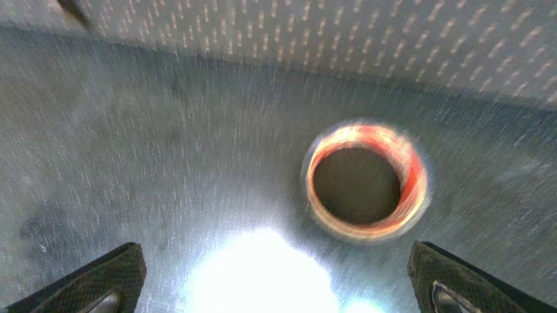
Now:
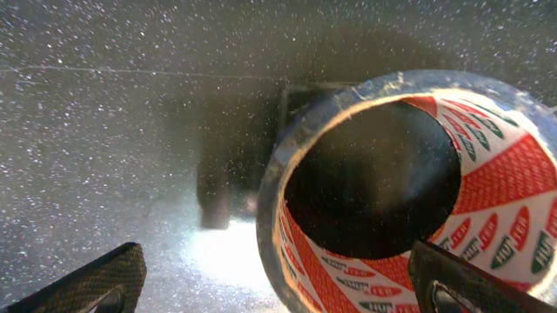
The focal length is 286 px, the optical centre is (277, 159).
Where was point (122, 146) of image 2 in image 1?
[241, 158]
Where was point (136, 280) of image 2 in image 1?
on the gripper
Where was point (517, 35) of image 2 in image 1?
[432, 137]
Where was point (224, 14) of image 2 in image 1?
[301, 110]
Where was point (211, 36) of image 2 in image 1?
[294, 117]
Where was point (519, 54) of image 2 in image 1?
[433, 146]
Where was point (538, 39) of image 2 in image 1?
[441, 141]
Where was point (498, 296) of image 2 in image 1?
on the gripper
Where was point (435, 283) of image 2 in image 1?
on the gripper
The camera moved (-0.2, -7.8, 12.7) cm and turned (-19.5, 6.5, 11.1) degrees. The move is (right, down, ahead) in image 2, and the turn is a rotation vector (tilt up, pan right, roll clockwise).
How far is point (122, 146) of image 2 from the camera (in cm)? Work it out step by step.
Match in image 1: (241, 158)
Lens distortion: small
With the camera's turn undone = (241, 158) rotated by (19.5, -6.5, -11.1) degrees = (195, 67)
Parallax in y = 67 - 146 = -79 px
Pixels from centre = 67 - 159 = -92 px
Depth = (focal length × move down - pixels from centre × move ahead) / parallax = (286 × (-7.8) - (-92) × 12.7) / (-79) = (-2230.8 - (-1168.4)) / (-79) = -1062.4 / (-79) = 13.4 cm
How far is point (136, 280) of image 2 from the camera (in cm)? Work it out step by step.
Match in image 1: it moves with the camera, so can't triangulate
Depth by eye ≈ 8.9 cm
